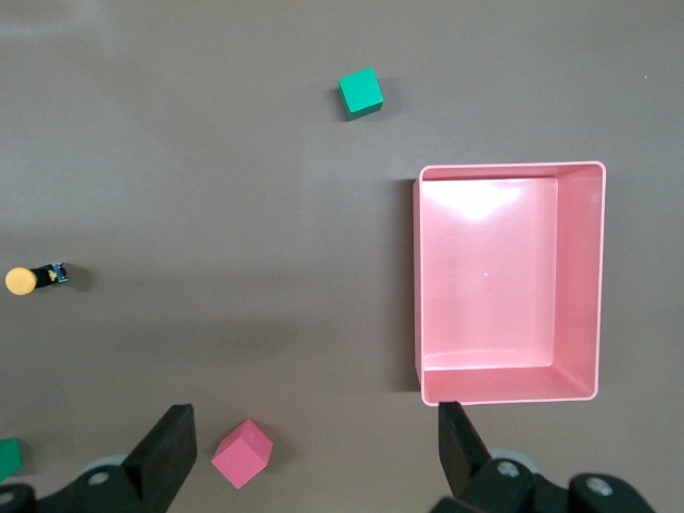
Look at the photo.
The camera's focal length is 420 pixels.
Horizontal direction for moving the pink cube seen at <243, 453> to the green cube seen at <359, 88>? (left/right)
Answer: right
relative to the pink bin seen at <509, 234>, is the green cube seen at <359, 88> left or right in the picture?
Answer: left
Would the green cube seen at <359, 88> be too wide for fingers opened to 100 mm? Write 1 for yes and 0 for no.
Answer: 0
